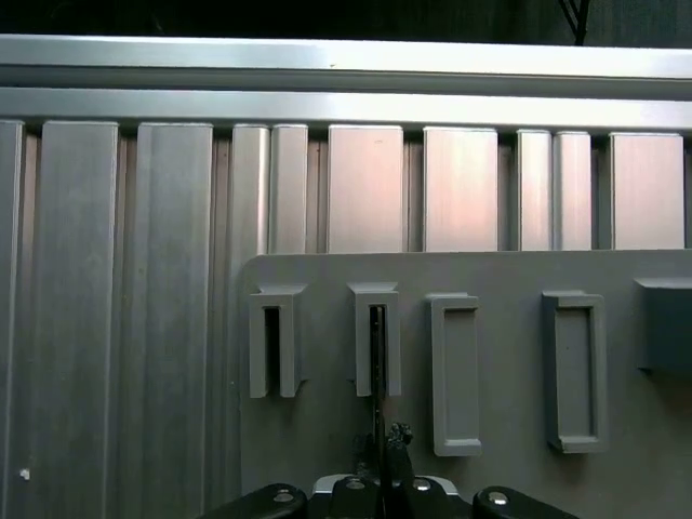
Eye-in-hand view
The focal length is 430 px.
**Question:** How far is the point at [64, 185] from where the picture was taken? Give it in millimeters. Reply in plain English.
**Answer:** Measured from the camera, the point at [64, 185] is 175 mm away.

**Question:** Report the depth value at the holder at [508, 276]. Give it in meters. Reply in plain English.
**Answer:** In camera coordinates, the holder at [508, 276] has a depth of 0.170 m.

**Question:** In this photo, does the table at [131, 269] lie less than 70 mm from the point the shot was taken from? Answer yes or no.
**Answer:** no

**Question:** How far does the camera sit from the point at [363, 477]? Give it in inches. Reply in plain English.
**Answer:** The point at [363, 477] lies at roughly 5.0 in from the camera.

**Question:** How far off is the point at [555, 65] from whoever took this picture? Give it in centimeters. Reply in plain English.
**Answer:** The estimated depth of the point at [555, 65] from the camera is 18.0 cm.

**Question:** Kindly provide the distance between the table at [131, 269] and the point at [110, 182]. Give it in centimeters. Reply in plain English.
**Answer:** The actual distance between the table at [131, 269] and the point at [110, 182] is close to 3.7 cm.

